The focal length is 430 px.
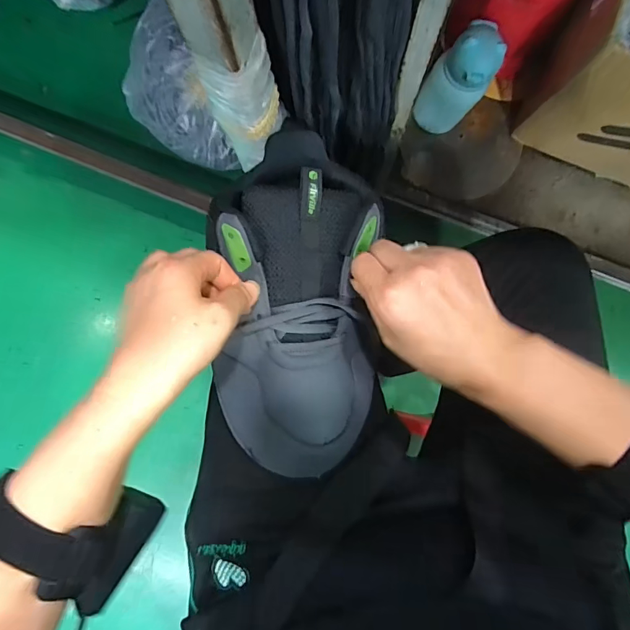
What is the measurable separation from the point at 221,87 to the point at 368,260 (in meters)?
0.138

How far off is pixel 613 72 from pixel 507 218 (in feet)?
0.911

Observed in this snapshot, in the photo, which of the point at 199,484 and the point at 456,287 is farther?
the point at 199,484

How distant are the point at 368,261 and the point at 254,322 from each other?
98 mm

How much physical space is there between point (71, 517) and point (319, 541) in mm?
180

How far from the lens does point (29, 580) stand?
21.3cm

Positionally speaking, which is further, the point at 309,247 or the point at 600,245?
the point at 600,245

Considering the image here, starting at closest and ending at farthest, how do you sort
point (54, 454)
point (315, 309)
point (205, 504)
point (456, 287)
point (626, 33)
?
point (54, 454) → point (456, 287) → point (315, 309) → point (205, 504) → point (626, 33)

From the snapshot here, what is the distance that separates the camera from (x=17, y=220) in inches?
33.83

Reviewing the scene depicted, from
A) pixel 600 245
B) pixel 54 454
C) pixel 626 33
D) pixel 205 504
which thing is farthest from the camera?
pixel 600 245

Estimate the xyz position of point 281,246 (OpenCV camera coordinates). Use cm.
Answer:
(-2.5, -5.1, 32.4)

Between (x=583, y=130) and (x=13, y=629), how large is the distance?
0.754 meters

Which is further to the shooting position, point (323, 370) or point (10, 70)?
point (10, 70)

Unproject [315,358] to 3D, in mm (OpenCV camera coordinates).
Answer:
(1, 33, 334)

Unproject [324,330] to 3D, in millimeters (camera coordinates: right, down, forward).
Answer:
(7, 12, 333)

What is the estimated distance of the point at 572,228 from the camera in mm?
734

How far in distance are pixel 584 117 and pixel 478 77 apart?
153 mm

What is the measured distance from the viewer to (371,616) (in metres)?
0.255

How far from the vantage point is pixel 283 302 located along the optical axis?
0.326 m

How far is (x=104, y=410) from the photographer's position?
8.96 inches

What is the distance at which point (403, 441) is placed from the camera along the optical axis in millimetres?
409

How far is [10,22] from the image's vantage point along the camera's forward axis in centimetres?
88.6

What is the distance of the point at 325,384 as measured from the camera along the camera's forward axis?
0.335 m
